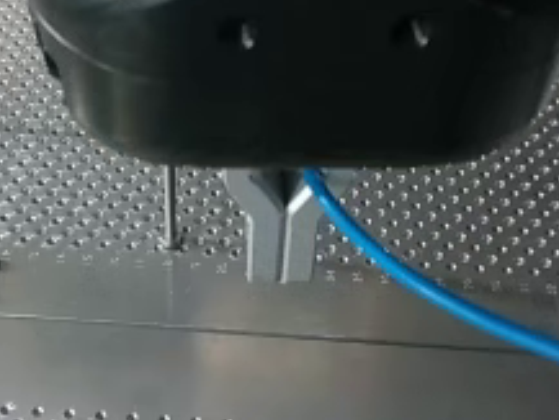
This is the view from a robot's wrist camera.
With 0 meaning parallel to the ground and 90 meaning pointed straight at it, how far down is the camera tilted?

47°.

